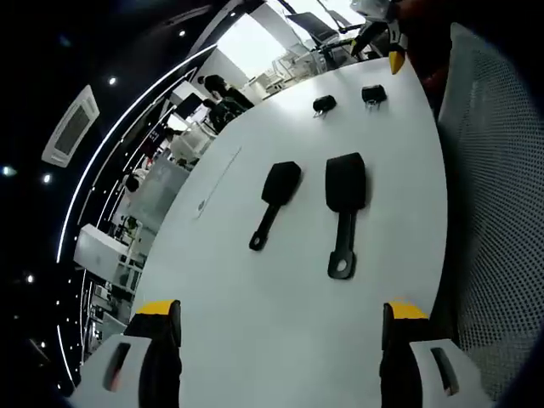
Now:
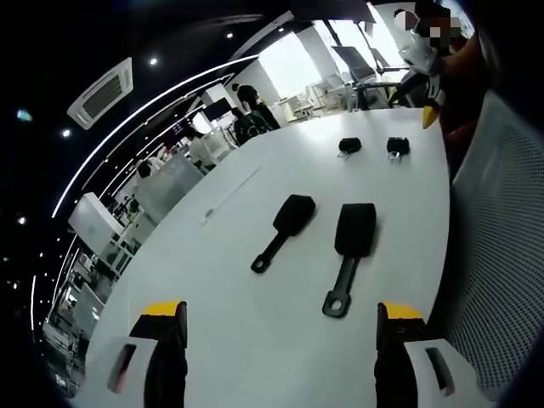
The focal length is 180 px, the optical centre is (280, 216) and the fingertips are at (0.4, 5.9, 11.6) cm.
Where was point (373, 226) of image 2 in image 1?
[363, 175]
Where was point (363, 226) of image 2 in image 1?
[352, 178]
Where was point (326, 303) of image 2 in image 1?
[331, 266]
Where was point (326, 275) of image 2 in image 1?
[325, 236]
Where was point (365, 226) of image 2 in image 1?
[354, 178]
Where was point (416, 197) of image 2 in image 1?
[402, 140]
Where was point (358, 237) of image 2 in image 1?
[350, 190]
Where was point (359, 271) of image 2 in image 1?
[358, 225]
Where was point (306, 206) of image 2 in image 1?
[291, 172]
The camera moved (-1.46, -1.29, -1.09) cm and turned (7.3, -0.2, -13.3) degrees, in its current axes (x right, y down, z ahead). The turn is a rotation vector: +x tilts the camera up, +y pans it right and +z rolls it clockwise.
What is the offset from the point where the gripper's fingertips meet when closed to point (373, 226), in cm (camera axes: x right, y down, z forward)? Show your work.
Same point in image 1: (363, 175)
Lens distortion: small
Without the rotation = (363, 175) rotated by (-7.3, 0.2, 13.3) degrees = (367, 218)
Shift in y = 218 - 226 = -8 px, too small to triangulate
Depth by eye ~ 21.9 cm
Right of the camera ~ 12.6 cm
Down from the camera ~ 1.3 cm
From the fingertips = (right, down, depth) - fingertips = (12.6, 1.3, 21.9) - (0.4, 5.9, 11.6) = (12.2, -4.6, 10.3) cm
Between the fingers? no
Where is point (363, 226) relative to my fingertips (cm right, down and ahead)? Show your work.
Same point in image 1: (352, 178)
Lens distortion: small
Without the rotation = (352, 178) rotated by (-7.3, 0.2, 13.3) degrees = (356, 219)
Shift in x = 356 - 363 = -7 px, too small to triangulate
Depth by eye ~ 21.2 cm
Right of the camera ~ 10.6 cm
Down from the camera ~ 1.2 cm
From the fingertips = (right, down, depth) - fingertips = (10.6, 1.2, 21.2) - (0.4, 5.9, 11.6) = (10.2, -4.7, 9.6) cm
Between the fingers? no
